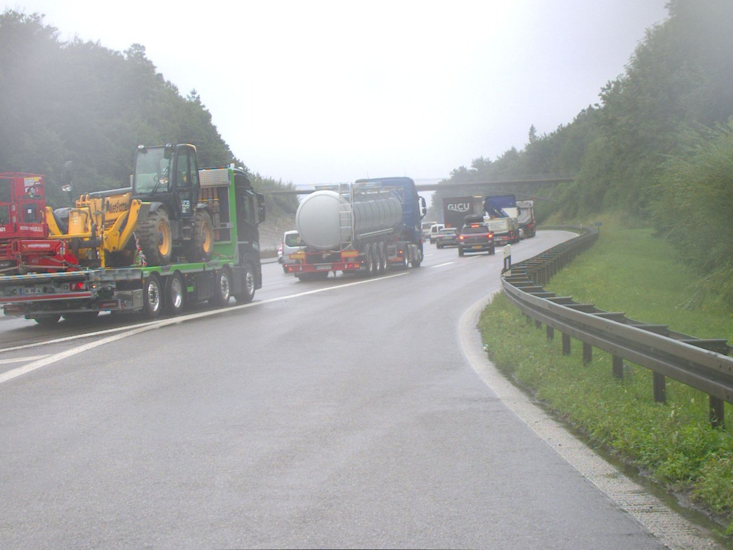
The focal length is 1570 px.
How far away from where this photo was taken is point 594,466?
10.7 m

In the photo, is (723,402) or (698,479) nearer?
(698,479)

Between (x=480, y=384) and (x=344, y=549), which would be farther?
(x=480, y=384)

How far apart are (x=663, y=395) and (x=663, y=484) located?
4033 millimetres

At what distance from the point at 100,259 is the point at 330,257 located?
80.0 ft

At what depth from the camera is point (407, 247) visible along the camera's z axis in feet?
191

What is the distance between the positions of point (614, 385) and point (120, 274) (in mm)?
15618

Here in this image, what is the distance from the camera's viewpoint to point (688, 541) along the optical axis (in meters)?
8.06

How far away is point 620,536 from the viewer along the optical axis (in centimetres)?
826

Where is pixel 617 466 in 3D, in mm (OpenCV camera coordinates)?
(1722, 1307, 10795)

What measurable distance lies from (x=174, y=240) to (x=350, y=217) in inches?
791

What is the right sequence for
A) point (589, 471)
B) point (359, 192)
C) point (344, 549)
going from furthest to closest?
point (359, 192) > point (589, 471) > point (344, 549)

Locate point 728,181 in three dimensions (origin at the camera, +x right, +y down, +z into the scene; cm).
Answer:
(713, -183, 3103)

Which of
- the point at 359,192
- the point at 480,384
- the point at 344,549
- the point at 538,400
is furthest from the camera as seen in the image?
the point at 359,192

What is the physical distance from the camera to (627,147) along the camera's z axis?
64666mm

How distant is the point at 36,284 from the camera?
28441mm

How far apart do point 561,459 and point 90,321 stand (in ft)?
68.1

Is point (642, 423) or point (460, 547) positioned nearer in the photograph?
point (460, 547)

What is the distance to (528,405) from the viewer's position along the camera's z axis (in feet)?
48.7

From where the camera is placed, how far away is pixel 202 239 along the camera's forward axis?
3403 centimetres

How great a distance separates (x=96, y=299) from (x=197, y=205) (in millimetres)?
5855

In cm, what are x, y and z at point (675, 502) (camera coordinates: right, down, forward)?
(189, 138, 965)

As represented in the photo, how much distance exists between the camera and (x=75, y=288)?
28285 millimetres
